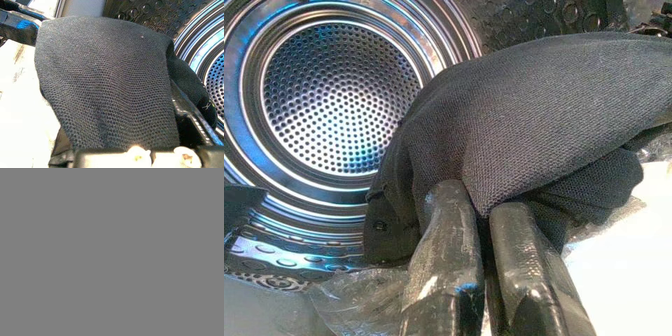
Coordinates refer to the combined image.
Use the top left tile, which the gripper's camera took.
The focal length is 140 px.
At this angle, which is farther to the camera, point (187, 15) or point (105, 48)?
point (187, 15)

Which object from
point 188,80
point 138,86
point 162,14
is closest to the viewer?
point 138,86

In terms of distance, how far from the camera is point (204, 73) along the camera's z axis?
0.51 m

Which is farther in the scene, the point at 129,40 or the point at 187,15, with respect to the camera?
the point at 187,15

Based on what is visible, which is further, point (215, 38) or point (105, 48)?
point (215, 38)

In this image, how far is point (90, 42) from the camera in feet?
0.22

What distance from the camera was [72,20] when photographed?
8.1cm

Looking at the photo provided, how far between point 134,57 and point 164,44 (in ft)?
0.08

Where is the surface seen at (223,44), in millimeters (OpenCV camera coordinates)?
(370, -127, 467)

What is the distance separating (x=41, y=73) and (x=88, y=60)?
0.02 m

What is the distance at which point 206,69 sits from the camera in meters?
0.50

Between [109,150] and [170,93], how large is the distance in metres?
0.03

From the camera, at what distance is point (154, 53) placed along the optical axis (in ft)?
0.23

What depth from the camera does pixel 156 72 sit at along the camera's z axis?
6.3cm

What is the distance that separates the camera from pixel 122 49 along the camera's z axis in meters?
0.07

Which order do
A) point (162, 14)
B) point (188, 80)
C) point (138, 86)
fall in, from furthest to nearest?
point (162, 14) > point (188, 80) > point (138, 86)

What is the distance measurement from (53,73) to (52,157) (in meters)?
0.04

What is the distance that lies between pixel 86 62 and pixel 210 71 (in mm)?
567

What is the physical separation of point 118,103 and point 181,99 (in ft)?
0.09

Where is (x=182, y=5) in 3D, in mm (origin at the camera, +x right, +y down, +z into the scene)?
(212, -231, 420)

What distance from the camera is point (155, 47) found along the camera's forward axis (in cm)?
7.2

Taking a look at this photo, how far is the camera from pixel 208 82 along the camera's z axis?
1.655 ft

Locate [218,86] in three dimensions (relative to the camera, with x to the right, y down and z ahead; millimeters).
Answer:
(369, 14, 488)
